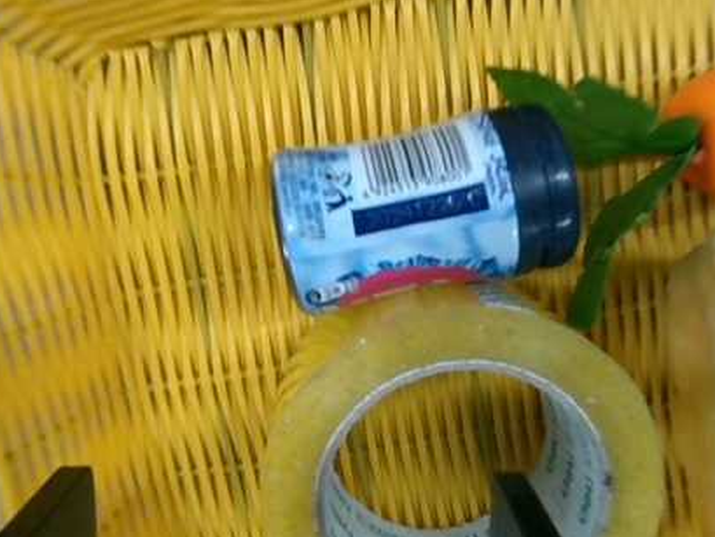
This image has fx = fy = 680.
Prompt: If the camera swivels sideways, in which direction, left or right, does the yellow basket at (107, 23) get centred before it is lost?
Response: Left

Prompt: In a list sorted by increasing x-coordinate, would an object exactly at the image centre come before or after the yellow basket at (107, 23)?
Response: After

